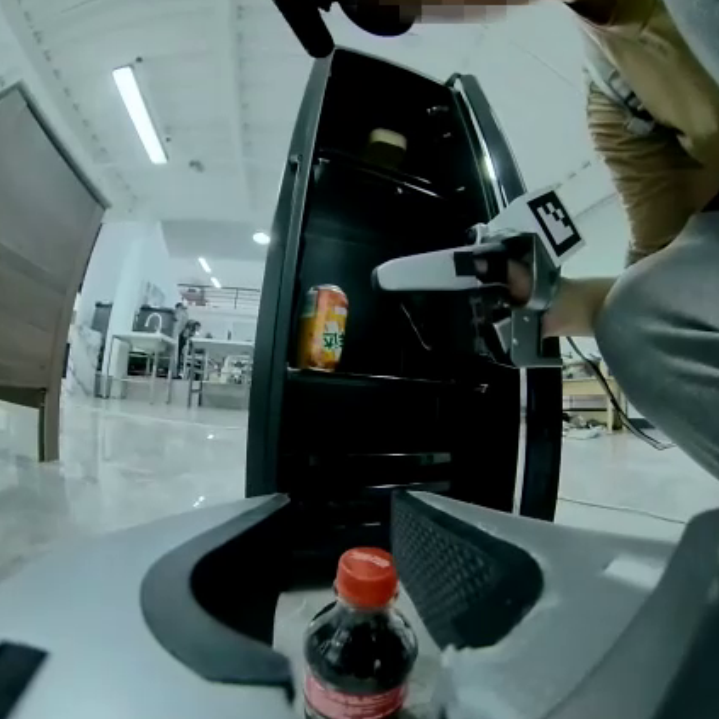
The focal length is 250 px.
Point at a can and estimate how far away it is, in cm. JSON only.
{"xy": [323, 327], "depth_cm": 32.1}
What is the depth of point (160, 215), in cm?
307.7
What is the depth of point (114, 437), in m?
0.825
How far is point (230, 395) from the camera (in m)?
2.864
